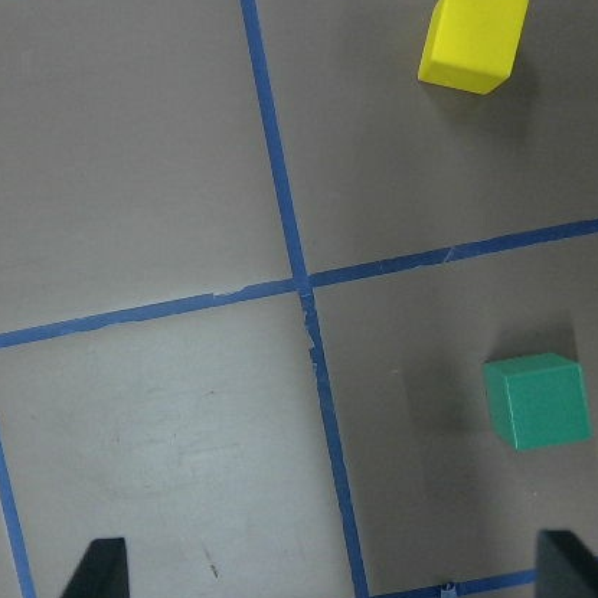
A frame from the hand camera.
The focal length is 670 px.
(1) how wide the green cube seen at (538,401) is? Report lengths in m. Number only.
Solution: 0.060
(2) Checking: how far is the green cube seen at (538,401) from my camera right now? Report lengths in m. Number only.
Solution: 0.422
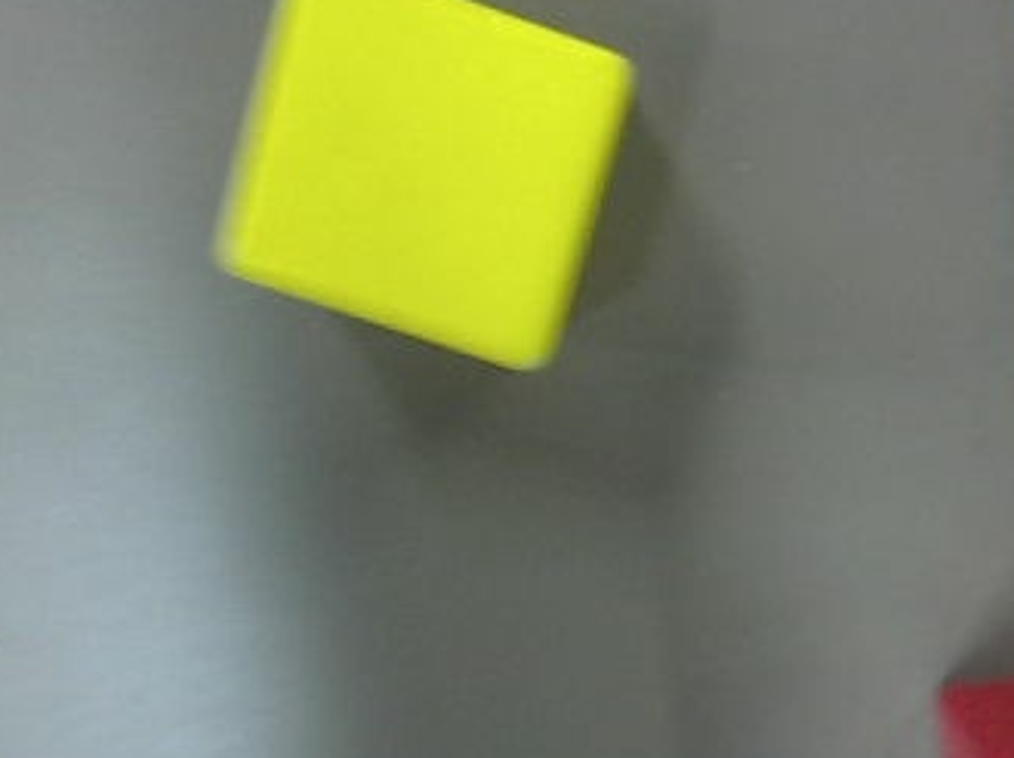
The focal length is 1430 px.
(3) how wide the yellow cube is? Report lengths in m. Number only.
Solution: 0.047
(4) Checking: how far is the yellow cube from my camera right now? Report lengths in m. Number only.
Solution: 0.190
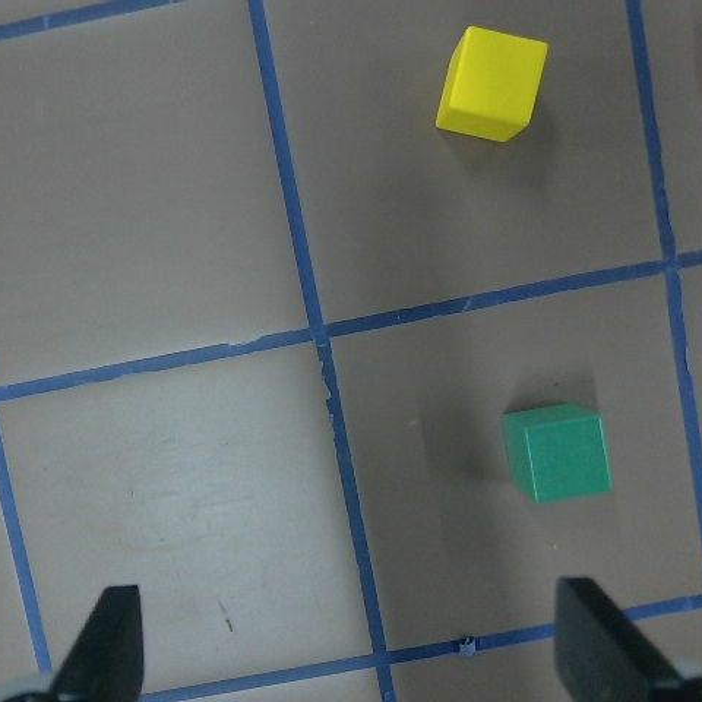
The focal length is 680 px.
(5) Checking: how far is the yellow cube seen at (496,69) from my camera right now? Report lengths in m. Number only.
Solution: 0.399
